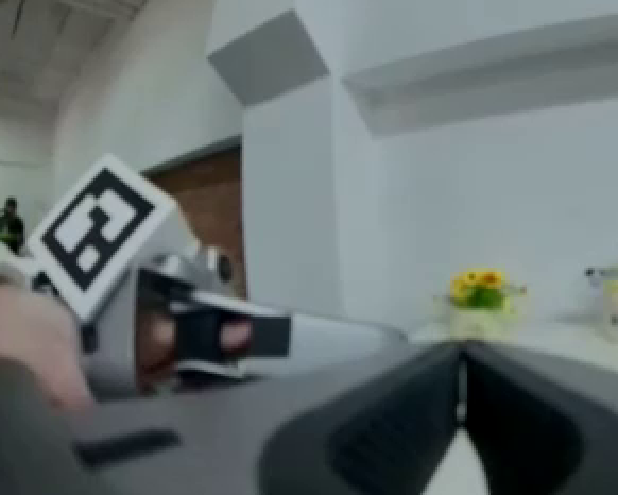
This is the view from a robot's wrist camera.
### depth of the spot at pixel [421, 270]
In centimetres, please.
The spot at pixel [421, 270] sits about 87.7 centimetres away.

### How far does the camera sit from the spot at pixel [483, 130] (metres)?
Roughly 0.697 metres from the viewpoint.

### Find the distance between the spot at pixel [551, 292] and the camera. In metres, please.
Roughly 0.632 metres.

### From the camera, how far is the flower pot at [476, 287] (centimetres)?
64.0 centimetres.

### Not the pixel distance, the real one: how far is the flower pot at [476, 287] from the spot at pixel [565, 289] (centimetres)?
About 24.4 centimetres, straight-line.

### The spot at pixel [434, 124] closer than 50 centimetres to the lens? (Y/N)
N.

